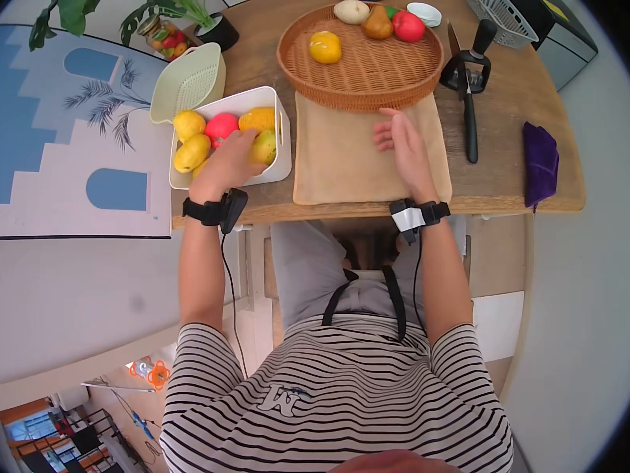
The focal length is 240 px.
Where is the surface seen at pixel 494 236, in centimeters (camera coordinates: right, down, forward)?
(94.8, -0.6, 102.1)

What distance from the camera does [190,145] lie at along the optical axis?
410 mm

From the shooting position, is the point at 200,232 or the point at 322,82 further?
the point at 322,82

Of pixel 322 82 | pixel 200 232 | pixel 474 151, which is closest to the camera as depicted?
pixel 200 232

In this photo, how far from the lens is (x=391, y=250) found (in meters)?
1.032

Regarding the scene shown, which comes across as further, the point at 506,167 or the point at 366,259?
the point at 366,259

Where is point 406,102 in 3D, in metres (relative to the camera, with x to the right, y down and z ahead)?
(0.170, -0.242, 0.370)

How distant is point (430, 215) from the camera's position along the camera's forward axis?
0.338m

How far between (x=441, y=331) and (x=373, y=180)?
0.279 metres

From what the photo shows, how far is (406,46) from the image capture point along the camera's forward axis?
390 millimetres

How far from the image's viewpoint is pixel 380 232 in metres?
1.074

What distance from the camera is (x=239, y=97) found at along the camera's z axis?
0.393 meters

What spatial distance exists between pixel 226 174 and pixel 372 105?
10.69 inches

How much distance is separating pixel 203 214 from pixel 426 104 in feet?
1.453

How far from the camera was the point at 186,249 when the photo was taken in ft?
1.034

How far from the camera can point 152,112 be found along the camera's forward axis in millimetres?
468

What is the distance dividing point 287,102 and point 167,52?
392 mm

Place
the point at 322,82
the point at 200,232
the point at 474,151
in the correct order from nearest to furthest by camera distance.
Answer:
the point at 200,232, the point at 474,151, the point at 322,82

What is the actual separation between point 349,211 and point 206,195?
25.3cm

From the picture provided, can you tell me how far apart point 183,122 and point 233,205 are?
223mm

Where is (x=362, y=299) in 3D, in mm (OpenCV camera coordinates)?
(92, 120, 449)

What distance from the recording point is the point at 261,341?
1206 mm
